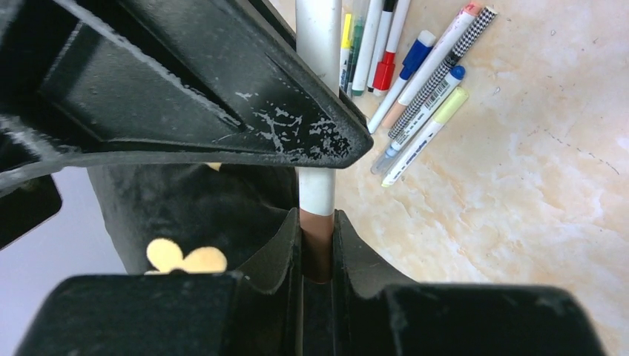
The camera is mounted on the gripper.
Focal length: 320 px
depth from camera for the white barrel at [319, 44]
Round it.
Roughly 9 cm.
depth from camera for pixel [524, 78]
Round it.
Roughly 22 cm.
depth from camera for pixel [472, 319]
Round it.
Roughly 3 cm.
